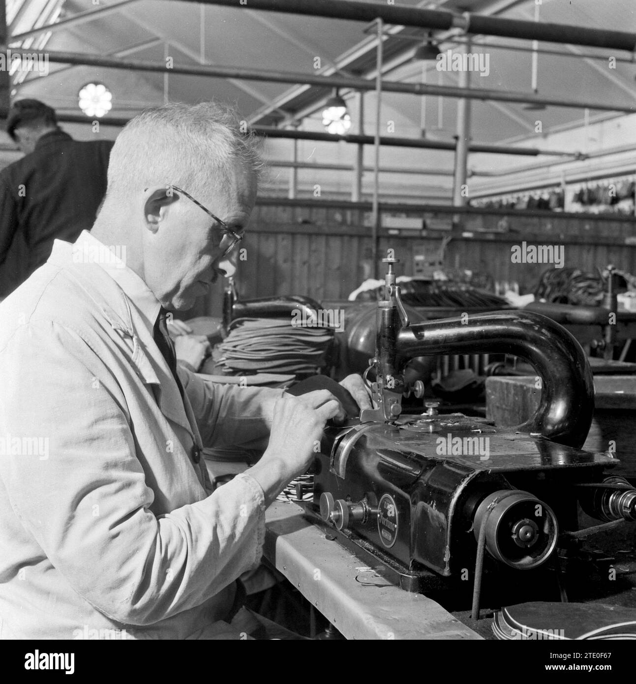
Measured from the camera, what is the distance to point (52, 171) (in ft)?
9.75

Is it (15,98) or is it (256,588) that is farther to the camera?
(15,98)

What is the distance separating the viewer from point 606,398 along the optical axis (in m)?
1.63

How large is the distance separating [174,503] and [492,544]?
473 mm

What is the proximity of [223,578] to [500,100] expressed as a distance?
620cm

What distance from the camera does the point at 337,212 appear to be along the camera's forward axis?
641cm

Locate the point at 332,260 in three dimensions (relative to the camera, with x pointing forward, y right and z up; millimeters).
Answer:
(6234, 121, 674)

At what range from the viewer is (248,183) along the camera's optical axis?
128 cm

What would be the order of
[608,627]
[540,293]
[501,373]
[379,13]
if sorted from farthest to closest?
[540,293], [379,13], [501,373], [608,627]

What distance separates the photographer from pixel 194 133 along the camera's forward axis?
121 centimetres

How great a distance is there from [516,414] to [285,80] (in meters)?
5.10

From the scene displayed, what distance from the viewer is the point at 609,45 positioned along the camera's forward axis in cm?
427

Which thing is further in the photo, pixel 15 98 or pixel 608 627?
pixel 15 98

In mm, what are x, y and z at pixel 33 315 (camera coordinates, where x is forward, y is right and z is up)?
(1082, -407, 38)

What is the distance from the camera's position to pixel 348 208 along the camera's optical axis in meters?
6.43

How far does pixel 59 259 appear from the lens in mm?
1244

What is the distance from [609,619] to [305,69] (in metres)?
10.8

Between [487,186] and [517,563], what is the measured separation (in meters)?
15.6

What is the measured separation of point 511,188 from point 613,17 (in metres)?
9.39

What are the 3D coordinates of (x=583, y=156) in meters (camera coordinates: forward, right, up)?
(9.34, 3.28, 2.29)

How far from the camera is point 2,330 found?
1095mm

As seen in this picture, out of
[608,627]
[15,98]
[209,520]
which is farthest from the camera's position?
[15,98]

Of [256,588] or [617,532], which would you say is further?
[256,588]
